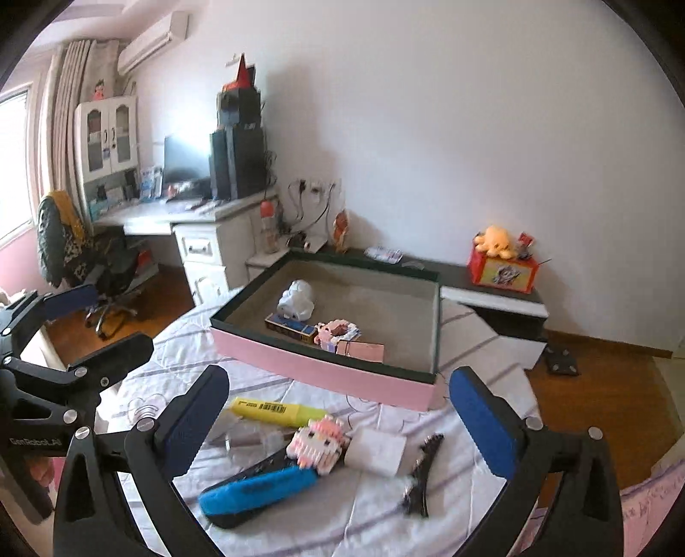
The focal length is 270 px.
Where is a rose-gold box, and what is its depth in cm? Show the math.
Pixel: (362, 351)
Opposite edges: (338, 348), (383, 354)
Size in the image = √((383 - 338)² + (354 - 348)²) = 45 px
True size ≈ 5.0 cm
Distance from the camera = focal length × true size / size in the image = 270 × 5.0 / 45 = 30.0 cm
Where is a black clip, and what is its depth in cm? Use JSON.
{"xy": [422, 476], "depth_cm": 18.3}
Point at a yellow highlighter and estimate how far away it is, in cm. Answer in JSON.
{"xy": [278, 411], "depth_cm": 24.5}
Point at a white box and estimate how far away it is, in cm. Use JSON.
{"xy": [377, 452], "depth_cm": 20.0}
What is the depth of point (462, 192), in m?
1.115
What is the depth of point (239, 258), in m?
1.185
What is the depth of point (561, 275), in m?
1.100
